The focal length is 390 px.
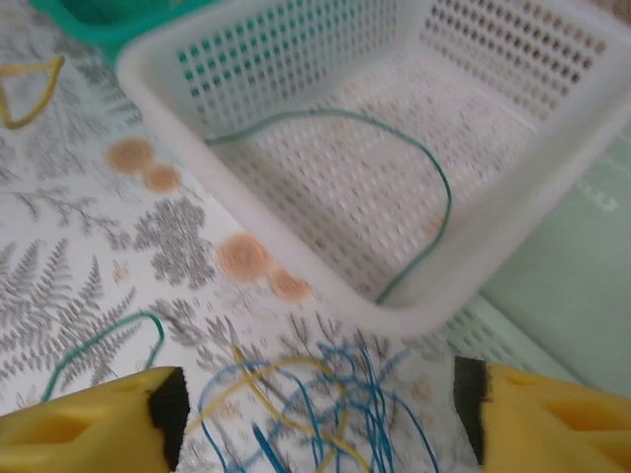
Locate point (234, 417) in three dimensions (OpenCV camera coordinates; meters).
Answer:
(-0.054, 0.116, 0.246)

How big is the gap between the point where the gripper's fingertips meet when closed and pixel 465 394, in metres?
0.033

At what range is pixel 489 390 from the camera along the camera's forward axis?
7.8 cm

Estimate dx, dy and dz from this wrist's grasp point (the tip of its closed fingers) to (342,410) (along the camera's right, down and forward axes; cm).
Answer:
(1.5, 7.9, 15.9)

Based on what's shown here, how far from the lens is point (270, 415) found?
0.248 metres

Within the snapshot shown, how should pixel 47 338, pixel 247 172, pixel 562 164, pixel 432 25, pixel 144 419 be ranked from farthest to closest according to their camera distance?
pixel 432 25
pixel 247 172
pixel 47 338
pixel 562 164
pixel 144 419

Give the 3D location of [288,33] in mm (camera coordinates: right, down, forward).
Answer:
(-26, -174, 328)

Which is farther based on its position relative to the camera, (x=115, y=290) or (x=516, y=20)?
(x=516, y=20)

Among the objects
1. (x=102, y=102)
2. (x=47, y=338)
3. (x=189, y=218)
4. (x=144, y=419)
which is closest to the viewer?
(x=144, y=419)

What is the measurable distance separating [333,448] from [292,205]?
181mm

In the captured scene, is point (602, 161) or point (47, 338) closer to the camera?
point (47, 338)

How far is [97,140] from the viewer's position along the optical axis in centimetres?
34.6

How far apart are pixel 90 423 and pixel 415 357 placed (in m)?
0.237

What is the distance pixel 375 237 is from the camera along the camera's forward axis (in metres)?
0.312

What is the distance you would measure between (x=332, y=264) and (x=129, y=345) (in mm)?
154

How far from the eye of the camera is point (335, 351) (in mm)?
271

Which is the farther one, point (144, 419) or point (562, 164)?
point (562, 164)

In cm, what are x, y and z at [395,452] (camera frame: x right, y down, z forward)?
(4.9, 13.8, 24.3)

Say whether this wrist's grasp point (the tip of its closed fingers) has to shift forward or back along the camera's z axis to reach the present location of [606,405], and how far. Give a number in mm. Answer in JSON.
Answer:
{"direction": "back", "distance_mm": 25}

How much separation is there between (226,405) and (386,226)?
180 mm

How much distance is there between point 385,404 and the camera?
0.256 meters

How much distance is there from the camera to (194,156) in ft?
0.700

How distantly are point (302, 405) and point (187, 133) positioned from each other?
185 mm

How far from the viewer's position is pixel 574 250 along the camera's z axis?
0.325 meters

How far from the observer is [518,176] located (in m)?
0.351

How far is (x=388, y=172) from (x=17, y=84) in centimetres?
37.0

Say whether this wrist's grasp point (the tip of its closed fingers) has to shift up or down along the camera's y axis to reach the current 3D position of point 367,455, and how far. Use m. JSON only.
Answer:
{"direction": "down", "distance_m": 0.103}
